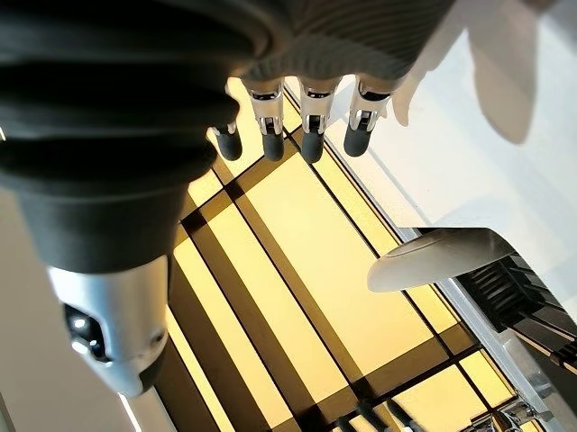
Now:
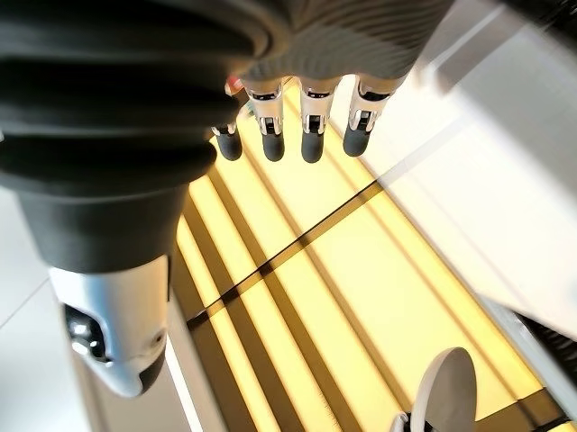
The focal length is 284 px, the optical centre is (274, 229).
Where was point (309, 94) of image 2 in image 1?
on the gripper
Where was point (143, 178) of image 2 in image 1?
on the gripper
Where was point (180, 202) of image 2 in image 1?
on the gripper
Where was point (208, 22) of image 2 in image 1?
on the gripper
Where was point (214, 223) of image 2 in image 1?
hidden
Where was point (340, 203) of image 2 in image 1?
hidden
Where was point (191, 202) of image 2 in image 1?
hidden
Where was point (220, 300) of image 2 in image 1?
hidden
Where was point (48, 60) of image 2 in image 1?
on the gripper
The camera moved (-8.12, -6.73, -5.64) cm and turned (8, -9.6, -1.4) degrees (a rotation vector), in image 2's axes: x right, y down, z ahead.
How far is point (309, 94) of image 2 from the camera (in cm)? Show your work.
In image 1: it moves with the camera, so can't triangulate
Depth by eye ≈ 12.7 cm
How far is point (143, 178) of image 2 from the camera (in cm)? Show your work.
In image 1: it moves with the camera, so can't triangulate
Depth by eye ≈ 6.0 cm
